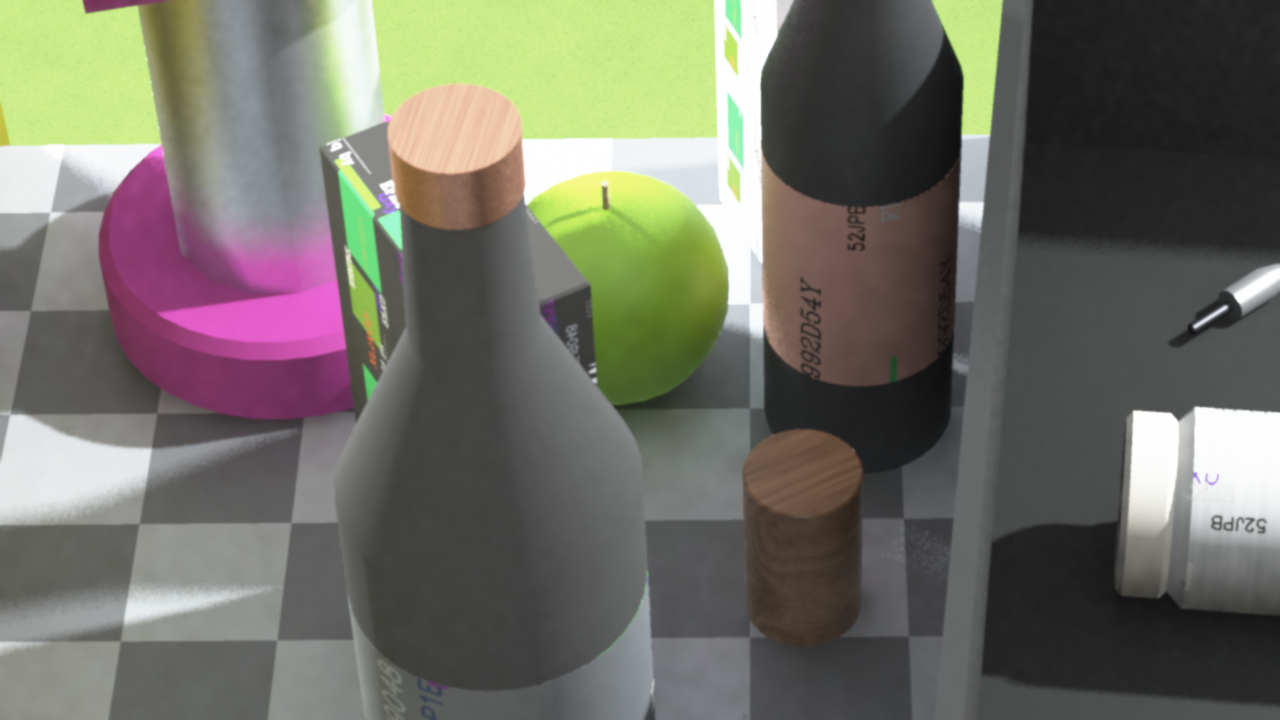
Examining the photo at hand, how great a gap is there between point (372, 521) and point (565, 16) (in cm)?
184.2

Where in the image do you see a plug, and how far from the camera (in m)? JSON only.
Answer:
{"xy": [1242, 297], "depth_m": 1.157}

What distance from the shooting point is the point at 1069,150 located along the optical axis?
122.4 centimetres

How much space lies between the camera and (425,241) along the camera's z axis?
0.803 metres

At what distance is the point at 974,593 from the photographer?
0.868m

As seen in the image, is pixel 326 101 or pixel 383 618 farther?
pixel 326 101

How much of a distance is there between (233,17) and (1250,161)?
1.200 ft

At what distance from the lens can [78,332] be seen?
1183 millimetres

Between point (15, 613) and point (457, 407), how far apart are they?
0.311 m

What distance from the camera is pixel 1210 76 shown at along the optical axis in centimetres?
119.6

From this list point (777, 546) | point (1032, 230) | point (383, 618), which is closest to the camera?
point (383, 618)

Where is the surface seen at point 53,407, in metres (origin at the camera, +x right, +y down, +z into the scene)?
(-0.190, 0.015, 1.159)

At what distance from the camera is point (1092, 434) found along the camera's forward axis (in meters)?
1.131

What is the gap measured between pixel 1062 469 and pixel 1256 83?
0.541 ft

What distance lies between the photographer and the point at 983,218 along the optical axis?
3.147ft

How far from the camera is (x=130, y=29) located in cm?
268.1

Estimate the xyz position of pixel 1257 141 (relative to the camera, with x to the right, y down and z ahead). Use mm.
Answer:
(210, -74, 1214)

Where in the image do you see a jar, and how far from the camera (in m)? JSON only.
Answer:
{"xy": [1201, 510], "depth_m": 1.037}

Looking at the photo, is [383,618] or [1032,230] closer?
[383,618]
